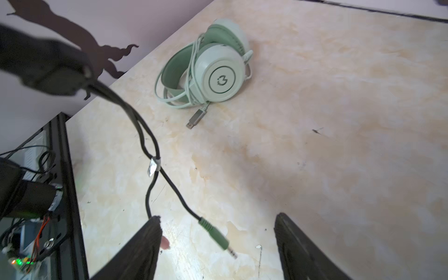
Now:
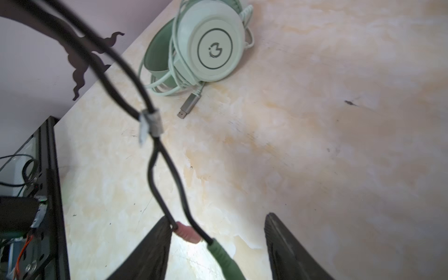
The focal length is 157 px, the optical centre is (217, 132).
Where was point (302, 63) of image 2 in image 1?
[286, 97]
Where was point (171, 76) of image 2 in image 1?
[185, 95]
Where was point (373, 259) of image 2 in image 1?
[318, 237]
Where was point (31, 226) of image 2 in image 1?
[49, 209]
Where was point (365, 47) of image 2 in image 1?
[330, 92]
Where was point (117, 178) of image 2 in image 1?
[130, 173]
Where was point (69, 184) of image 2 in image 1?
[83, 175]
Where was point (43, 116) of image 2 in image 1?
[54, 111]
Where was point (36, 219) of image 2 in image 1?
[53, 203]
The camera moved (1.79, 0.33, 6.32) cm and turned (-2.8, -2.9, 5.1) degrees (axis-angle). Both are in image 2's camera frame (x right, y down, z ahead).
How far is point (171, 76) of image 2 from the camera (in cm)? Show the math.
Same point in image 1: (185, 95)
Lens distortion: small
Corrected for the turn = (185, 95) rotated by (2.8, 2.9, -5.1) degrees = (189, 90)
Shift in x = 189 - 171 = 18 px
Pixels from centre = 189 - 217 = -28 px
Depth = (focal length · move right - pixels from centre · move ahead) / shift = (157 · 1.79 - (-28) · 6.32) / 18 = (281.03 - (-176.96)) / 18 = 457.99 / 18 = 25.4 cm
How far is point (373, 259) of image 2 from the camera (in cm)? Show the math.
Same point in image 1: (318, 237)
Lens distortion: small, but non-square pixels can throw off triangulation
Depth by eye ≈ 12.6 cm
